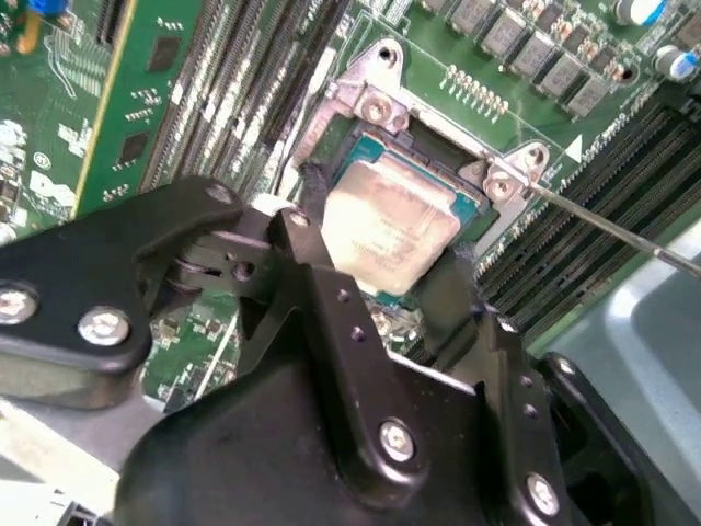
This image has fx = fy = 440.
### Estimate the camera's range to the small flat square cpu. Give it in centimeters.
Roughly 14.0 centimeters

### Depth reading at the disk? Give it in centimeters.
I can't see the disk here.

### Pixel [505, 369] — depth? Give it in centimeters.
Roughly 9.2 centimeters

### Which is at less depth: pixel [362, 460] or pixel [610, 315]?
Pixel [362, 460]

